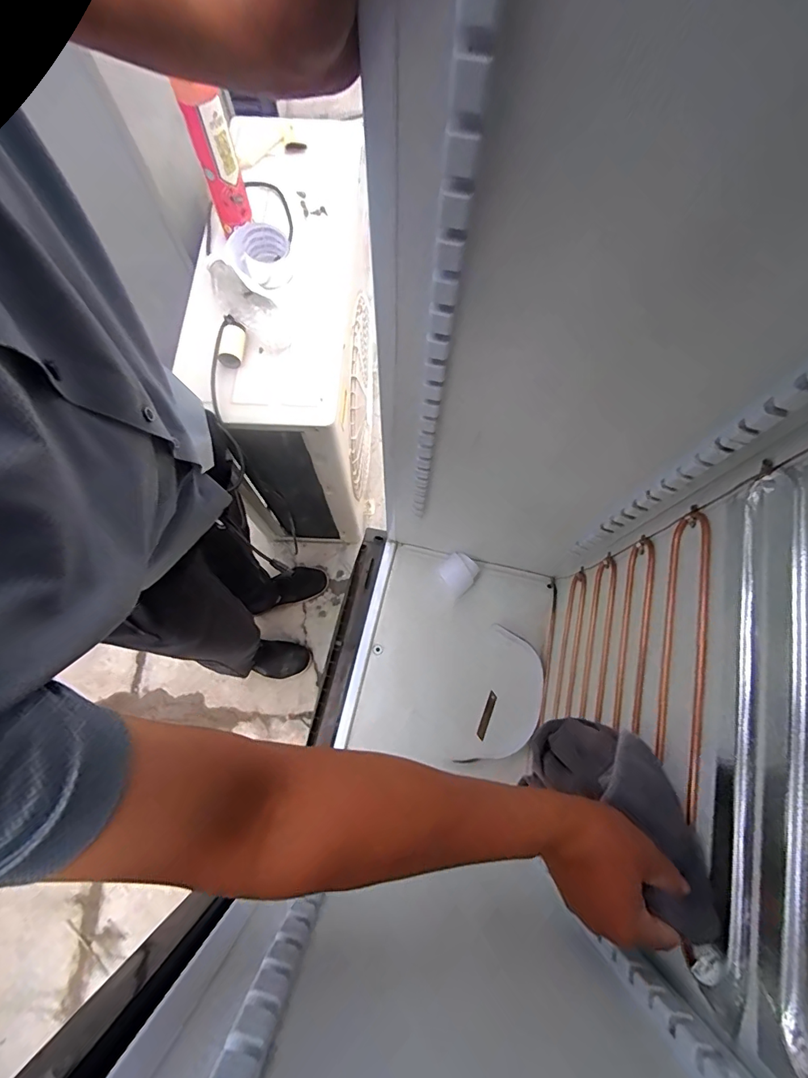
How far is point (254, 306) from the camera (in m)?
0.82
